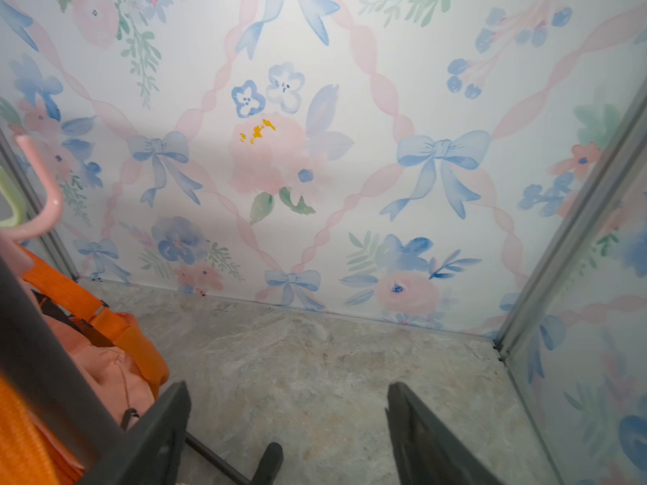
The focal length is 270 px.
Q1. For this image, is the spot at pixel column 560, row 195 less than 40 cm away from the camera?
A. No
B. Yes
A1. A.

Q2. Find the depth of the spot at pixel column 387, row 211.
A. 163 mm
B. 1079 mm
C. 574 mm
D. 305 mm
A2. C.

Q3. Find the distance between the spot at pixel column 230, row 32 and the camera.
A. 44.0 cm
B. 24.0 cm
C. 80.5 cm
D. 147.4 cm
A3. A.

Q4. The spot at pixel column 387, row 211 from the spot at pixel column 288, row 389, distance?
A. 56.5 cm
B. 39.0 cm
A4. B.

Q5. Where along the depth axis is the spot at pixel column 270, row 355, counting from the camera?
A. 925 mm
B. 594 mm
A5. B.

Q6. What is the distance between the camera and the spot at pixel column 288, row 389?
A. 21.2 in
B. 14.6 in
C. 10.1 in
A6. A.

